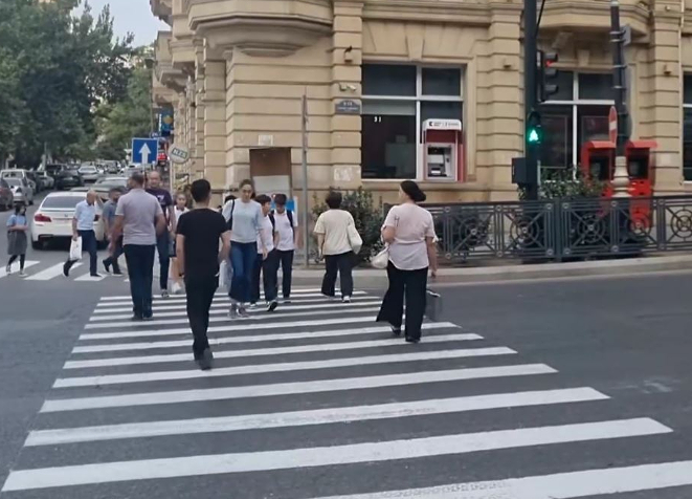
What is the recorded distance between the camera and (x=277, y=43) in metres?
23.4

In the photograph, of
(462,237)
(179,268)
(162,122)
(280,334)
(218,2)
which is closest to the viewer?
(179,268)

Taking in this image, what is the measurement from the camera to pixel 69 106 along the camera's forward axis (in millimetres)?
67001

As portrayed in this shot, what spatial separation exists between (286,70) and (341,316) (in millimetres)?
11100

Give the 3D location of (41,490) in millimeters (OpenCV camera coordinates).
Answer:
(-1898, 1497, 6468)

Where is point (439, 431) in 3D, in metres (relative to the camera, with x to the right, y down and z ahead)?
(0.69, 1.35, 7.67)

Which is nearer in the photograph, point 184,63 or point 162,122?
point 184,63

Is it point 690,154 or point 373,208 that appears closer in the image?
point 373,208

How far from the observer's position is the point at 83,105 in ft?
225

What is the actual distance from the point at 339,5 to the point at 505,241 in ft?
25.2

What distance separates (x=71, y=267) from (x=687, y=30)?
16494 mm

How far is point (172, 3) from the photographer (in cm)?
3646

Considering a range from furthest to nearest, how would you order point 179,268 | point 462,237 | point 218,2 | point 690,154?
1. point 690,154
2. point 218,2
3. point 462,237
4. point 179,268

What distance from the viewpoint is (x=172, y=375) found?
32.7 ft

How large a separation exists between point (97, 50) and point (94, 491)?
213 feet

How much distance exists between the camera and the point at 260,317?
14.2 metres

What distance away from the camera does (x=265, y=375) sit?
9.90m

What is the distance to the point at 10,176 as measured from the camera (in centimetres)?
5452

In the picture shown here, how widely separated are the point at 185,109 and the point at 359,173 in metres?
18.6

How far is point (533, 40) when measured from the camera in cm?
1991

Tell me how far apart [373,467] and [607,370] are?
3807 millimetres

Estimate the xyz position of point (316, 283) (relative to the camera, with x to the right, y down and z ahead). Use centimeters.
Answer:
(-53, 62, 1883)

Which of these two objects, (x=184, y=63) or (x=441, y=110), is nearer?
(x=441, y=110)
